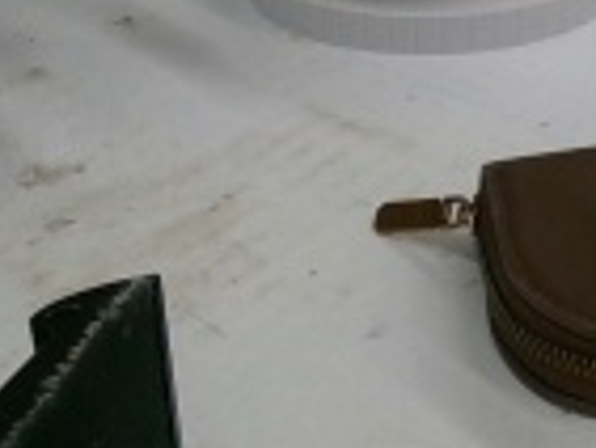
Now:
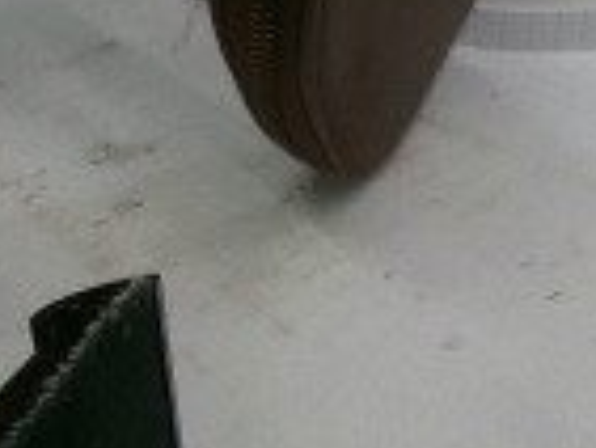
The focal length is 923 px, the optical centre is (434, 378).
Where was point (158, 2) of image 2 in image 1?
[82, 27]
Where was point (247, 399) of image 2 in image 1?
[181, 398]
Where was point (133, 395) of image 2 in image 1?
on the gripper
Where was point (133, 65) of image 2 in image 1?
[59, 89]
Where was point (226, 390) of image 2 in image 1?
hidden
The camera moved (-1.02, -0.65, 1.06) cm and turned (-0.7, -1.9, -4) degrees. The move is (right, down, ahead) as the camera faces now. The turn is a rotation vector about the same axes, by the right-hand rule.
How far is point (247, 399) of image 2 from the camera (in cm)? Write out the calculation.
Match in image 1: (181, 398)
Lens distortion: small
With the camera's turn undone = (181, 398) rotated by (0.7, 1.9, 4) degrees = (213, 370)
Parallax in x = 213 − 247 = -34 px
Pixels from centre = 213 − 434 = -221 px
Depth = (focal length × move right − pixels from centre × move ahead) / parallax = (923 × (-1.02) − (-221) × 1.06) / (-34) = (-941.46 − (-234.26)) / (-34) = -707.2 / (-34) = 20.8 cm
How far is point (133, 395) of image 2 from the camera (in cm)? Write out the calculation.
Match in image 1: it moves with the camera, so can't triangulate
Estimated depth ≈ 9.8 cm
